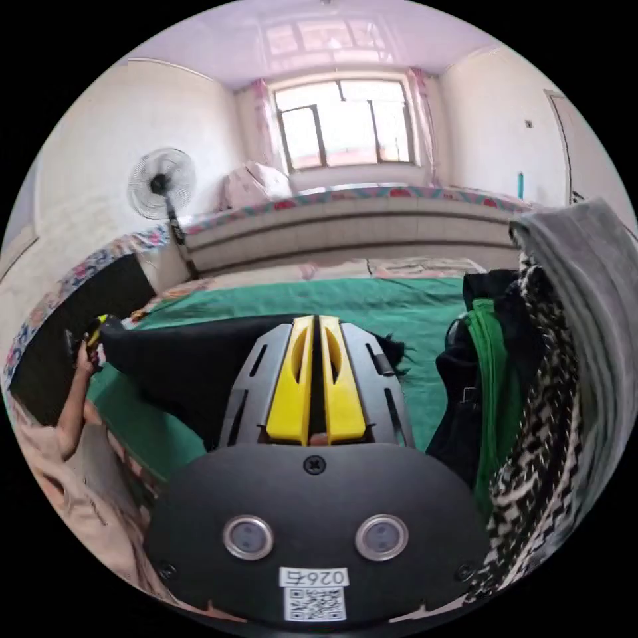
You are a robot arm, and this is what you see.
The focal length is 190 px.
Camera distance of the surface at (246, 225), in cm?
325.6 centimetres
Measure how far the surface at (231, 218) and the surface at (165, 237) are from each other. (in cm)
165.1 centimetres
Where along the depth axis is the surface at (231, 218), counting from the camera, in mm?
3164 millimetres
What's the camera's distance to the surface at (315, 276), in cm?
210.5 centimetres
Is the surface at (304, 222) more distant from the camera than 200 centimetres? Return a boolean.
True
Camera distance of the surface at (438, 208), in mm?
2689 millimetres
